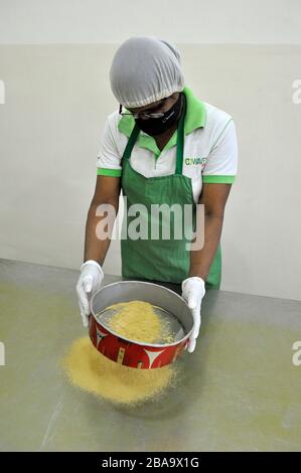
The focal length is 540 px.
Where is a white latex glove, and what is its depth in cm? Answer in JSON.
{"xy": [193, 304], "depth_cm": 143.4}
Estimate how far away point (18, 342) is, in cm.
150.3
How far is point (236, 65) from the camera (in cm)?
227.8
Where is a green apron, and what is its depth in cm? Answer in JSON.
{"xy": [161, 249], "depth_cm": 174.8}
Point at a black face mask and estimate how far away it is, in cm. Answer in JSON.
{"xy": [161, 121], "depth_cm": 153.2}
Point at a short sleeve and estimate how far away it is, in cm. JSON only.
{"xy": [222, 157], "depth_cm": 158.7}
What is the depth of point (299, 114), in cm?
229.3
